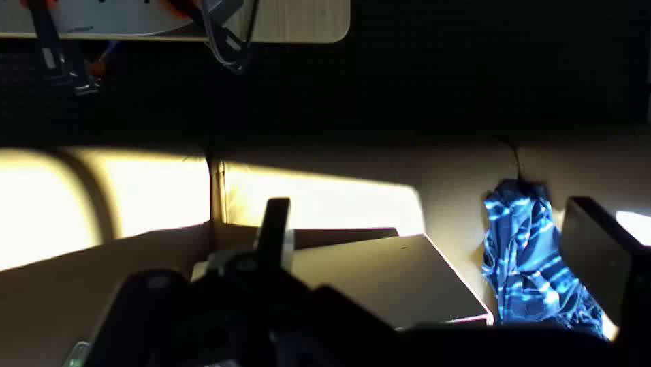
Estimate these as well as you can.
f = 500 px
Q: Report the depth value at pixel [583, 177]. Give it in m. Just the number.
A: 0.975
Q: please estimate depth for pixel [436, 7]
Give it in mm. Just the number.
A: 1413
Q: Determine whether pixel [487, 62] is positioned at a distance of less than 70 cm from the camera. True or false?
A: False
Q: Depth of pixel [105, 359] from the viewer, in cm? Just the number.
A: 8.7
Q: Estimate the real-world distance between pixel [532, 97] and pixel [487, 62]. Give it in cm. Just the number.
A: 18.3
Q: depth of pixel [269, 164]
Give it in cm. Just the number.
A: 83.6
